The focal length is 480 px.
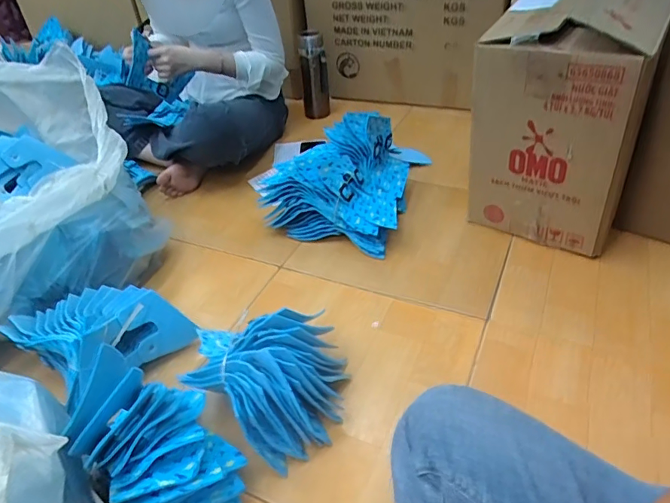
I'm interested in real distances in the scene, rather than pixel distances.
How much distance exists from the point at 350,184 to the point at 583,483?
0.675 m

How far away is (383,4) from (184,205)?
86.6cm

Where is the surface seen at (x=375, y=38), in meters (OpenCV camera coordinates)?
(0.124, -0.656, 1.482)

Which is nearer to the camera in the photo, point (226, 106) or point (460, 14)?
point (226, 106)

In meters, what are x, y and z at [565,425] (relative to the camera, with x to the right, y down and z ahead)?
(0.311, 0.235, 0.649)

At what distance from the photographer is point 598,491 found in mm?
416

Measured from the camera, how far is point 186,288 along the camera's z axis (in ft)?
3.032

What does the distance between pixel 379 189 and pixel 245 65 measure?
0.549 meters

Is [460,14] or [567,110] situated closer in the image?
[567,110]

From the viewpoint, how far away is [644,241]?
2.896 feet

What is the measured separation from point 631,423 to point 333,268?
0.532 metres

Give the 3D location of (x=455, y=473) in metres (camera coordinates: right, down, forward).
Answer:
(0.107, 0.196, 0.425)

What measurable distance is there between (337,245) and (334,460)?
0.446 meters

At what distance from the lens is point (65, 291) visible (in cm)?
79.9

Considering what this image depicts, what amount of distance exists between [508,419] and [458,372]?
0.871 feet

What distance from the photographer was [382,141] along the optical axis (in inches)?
41.74

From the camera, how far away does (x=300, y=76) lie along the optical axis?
4.999 feet

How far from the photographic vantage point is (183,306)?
2.966 feet

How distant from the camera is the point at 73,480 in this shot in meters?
0.526

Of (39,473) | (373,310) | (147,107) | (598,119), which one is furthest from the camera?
(147,107)

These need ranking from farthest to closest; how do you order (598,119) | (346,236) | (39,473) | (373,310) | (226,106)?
(226,106), (346,236), (373,310), (598,119), (39,473)

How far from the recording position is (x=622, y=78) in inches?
26.38

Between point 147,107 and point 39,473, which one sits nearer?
point 39,473
